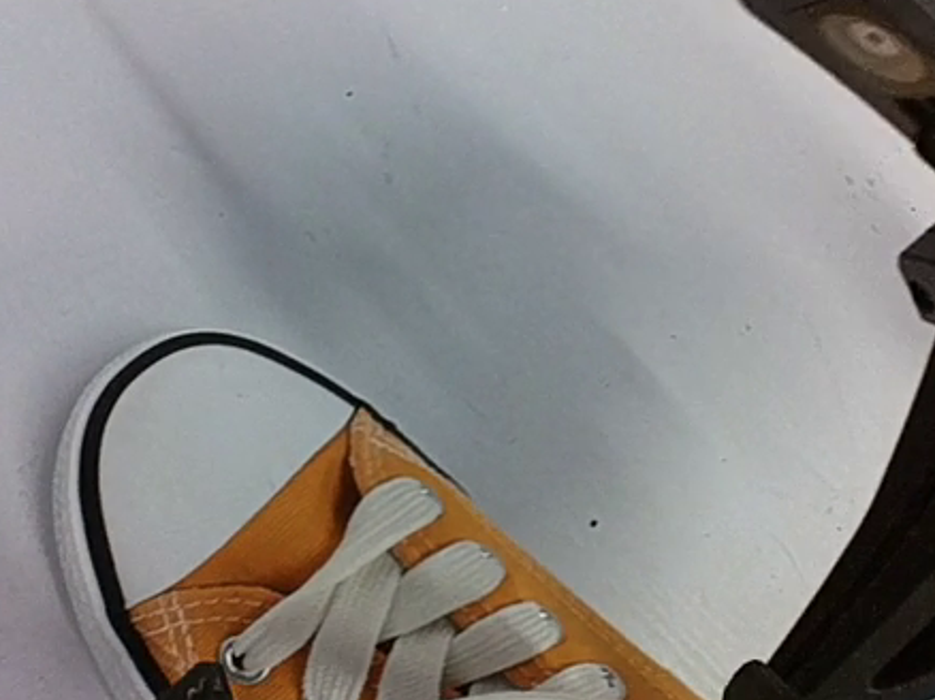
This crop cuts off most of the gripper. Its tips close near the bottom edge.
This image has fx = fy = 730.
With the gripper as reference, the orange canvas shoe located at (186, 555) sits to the left.
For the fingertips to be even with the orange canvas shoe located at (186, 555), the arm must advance 1.1 in.
